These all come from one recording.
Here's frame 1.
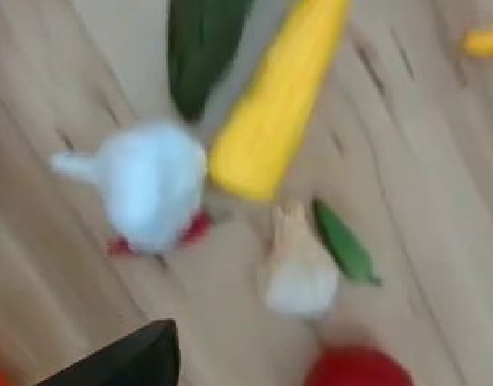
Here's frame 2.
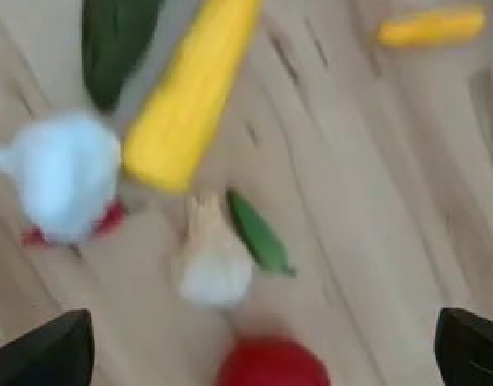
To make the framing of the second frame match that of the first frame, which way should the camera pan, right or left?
left

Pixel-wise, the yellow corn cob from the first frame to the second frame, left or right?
left

